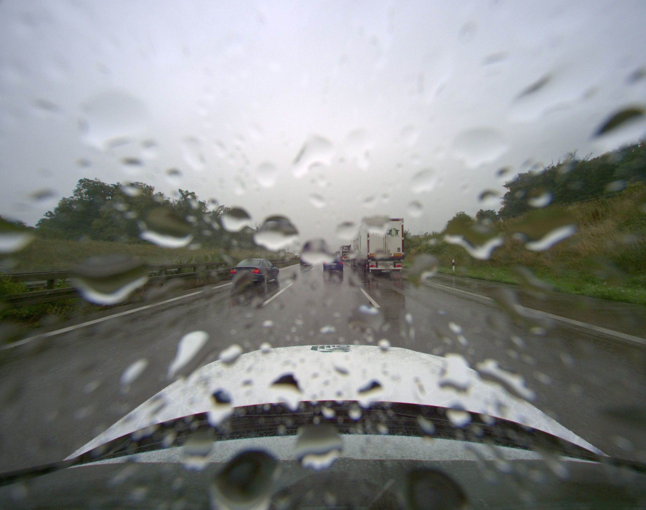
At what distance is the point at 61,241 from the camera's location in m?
36.0

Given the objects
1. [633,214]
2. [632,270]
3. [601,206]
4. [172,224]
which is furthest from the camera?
[172,224]

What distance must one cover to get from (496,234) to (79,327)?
28468 millimetres

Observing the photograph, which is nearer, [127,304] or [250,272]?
[127,304]

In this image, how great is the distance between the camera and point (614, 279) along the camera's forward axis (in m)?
9.98

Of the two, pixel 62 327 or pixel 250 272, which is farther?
pixel 250 272

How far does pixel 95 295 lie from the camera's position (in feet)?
24.8

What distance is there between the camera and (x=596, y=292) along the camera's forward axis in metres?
8.22

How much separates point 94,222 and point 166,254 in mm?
31482

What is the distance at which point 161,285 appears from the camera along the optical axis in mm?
9805

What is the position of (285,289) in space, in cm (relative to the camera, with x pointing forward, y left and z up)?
(1088, 189, -159)

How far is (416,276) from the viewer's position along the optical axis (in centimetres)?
1661

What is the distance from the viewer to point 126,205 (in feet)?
215

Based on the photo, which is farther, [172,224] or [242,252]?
[172,224]

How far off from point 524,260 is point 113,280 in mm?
21542

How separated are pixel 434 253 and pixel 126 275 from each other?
30.8 metres

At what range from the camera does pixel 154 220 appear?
65668 millimetres

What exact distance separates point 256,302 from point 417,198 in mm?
12388

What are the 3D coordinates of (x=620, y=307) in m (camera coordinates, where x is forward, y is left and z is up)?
(7.56, -9.17, -1.67)

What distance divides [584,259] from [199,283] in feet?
64.9

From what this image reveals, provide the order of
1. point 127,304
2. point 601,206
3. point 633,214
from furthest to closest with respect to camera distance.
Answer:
point 601,206, point 633,214, point 127,304

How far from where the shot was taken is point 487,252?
20197 millimetres

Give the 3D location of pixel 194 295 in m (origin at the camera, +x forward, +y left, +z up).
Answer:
(9.86, 5.44, -1.69)
